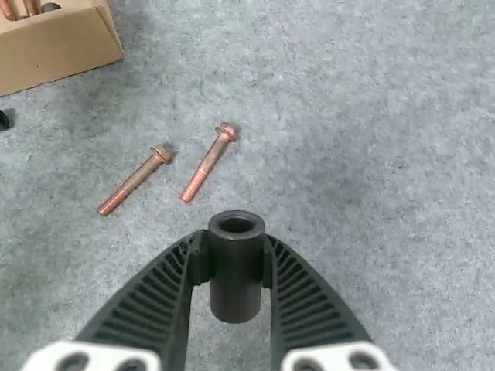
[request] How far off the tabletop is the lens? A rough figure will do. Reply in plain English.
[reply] The camera is at 290mm.
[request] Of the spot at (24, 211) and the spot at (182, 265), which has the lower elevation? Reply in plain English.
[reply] It's the spot at (24, 211).
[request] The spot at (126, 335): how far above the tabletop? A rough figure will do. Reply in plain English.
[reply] It's 207mm up.
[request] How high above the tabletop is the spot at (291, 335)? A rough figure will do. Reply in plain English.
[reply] Its height is 203mm.
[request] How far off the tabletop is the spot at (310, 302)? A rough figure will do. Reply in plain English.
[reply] Its height is 196mm.
